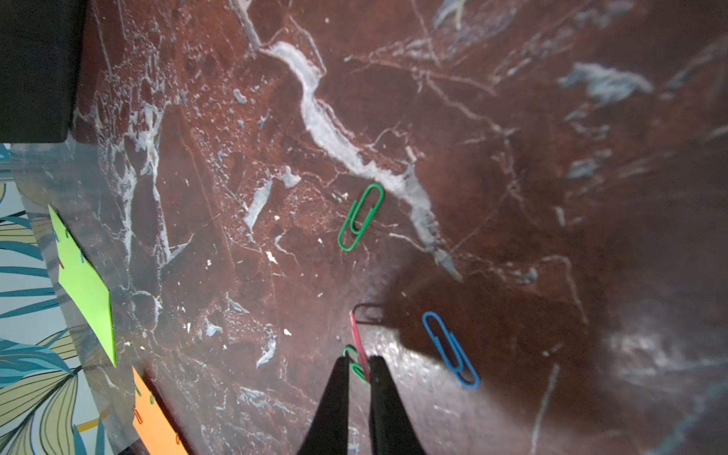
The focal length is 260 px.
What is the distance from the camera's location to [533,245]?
0.239 feet

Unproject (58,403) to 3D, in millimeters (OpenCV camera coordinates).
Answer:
(-675, 379, 577)

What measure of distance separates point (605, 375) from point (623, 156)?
5.5 centimetres

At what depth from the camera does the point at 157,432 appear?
0.318 metres

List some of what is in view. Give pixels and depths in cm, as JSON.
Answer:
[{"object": "lime green document", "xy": [84, 283], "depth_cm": 37.6}, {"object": "red paperclip", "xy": [357, 339], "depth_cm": 11.4}, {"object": "blue paperclip", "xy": [450, 351], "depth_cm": 9.2}, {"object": "green paperclip", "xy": [361, 216], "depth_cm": 10.1}]

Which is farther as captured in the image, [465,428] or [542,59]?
[465,428]

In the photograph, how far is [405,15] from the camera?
0.079 metres

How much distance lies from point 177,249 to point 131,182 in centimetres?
7.7

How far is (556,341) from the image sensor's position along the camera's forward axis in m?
0.074

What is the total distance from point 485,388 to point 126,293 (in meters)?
0.358

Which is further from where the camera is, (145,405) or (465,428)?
(145,405)

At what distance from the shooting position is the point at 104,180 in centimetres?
25.0

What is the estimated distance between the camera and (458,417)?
0.096 metres

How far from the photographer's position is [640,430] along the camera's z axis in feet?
0.224

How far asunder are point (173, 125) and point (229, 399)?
0.620ft

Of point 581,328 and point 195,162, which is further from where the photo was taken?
point 195,162

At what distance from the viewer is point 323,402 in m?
0.072

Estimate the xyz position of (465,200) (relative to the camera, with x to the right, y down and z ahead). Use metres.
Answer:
(0.034, -0.007, 0.080)
